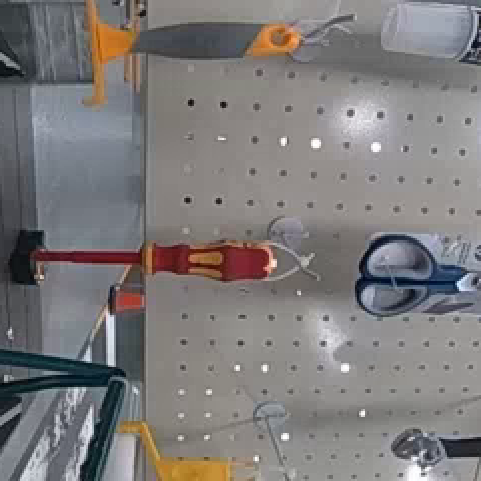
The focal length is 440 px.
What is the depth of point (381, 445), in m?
0.50
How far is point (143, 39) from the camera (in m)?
0.28
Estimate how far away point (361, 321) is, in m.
0.45
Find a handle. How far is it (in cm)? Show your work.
Pixel: (277, 41)
Edges: (253, 40), (299, 40)
Apparent size = 299 − 253 = 46 px
Actual size ≈ 3.3 cm
Depth = focal length × actual size / apparent size = 440 × 3.3 / 46 = 31.6 cm
